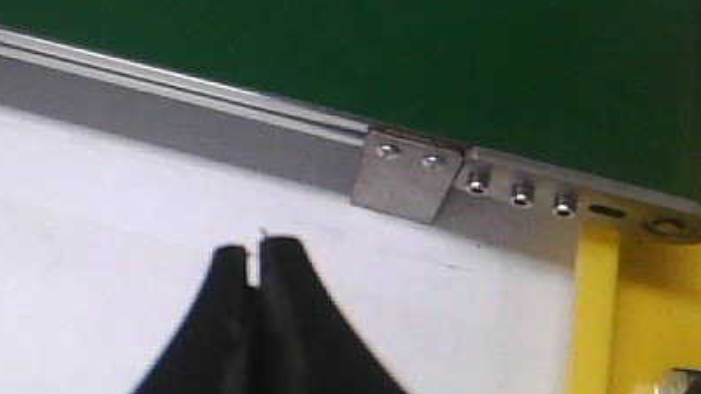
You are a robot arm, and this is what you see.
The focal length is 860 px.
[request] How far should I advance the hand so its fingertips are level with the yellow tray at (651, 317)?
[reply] Approx. 17.8 centimetres.
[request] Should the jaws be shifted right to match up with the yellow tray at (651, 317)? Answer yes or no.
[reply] Yes.
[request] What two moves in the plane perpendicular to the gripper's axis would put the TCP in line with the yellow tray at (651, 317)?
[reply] 14.7 centimetres to the right and 13.0 centimetres down.
